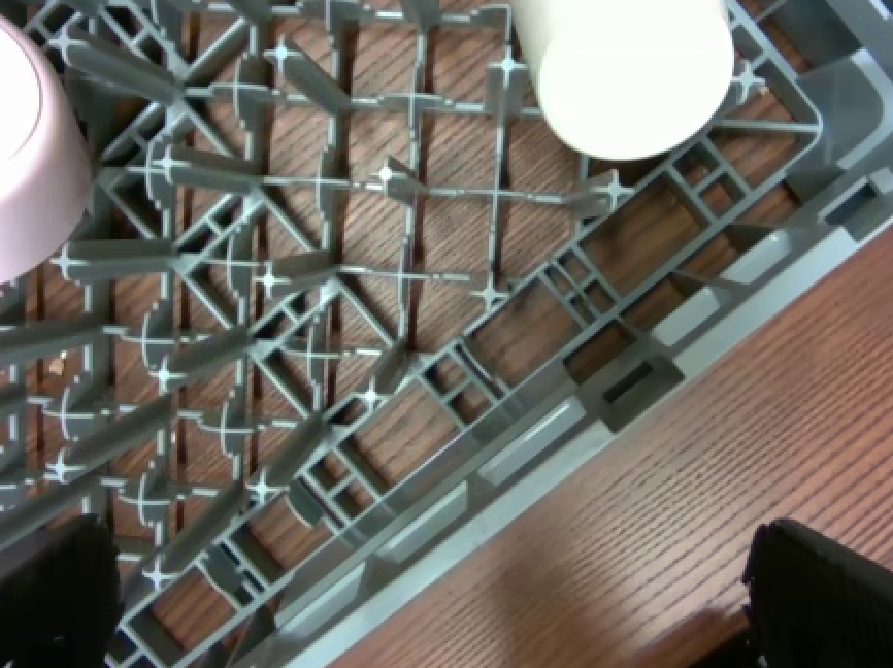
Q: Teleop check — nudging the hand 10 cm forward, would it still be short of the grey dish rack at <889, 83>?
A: Yes.
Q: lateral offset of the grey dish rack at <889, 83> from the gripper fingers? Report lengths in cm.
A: 16.0 cm right.
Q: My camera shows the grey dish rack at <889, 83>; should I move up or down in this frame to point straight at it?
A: Up.
